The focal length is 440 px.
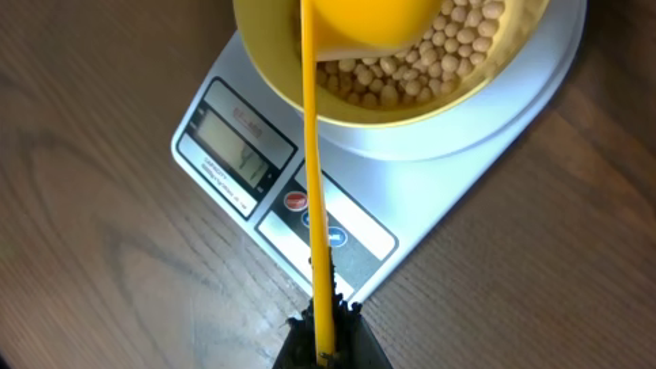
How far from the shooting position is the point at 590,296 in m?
0.21

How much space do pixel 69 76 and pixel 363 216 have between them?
245 mm

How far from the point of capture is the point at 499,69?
5.71 inches

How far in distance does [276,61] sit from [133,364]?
24.8cm

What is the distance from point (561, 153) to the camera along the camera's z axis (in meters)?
0.22

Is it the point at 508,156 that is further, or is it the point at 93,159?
the point at 93,159

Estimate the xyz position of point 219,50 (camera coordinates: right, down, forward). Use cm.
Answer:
(-6.8, -8.4, 27.6)

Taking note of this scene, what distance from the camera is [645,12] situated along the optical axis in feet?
0.67

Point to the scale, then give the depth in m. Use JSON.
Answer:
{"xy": [443, 185], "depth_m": 0.213}

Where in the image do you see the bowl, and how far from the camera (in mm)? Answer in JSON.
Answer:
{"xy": [531, 22], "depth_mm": 145}

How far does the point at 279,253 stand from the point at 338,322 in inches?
6.64

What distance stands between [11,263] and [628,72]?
43.3 cm

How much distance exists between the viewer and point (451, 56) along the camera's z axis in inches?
7.27

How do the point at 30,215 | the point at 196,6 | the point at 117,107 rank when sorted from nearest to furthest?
the point at 196,6, the point at 117,107, the point at 30,215

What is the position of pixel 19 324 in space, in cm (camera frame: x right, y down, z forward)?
(-25.0, 11.4, 34.4)

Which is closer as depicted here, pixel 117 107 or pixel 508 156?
pixel 508 156

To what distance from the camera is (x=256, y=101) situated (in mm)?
244

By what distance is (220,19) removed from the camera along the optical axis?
0.28m

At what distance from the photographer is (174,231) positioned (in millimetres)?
292
